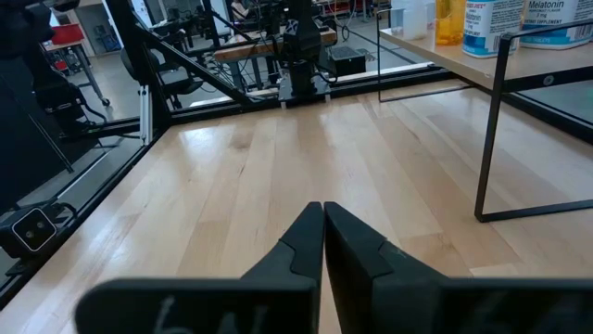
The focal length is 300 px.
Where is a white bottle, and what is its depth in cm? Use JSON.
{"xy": [414, 18], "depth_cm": 44.3}
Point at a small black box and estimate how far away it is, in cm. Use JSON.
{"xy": [348, 59], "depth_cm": 220.9}
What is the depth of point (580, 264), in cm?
24.8
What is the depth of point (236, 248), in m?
0.336
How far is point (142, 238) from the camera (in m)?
0.378
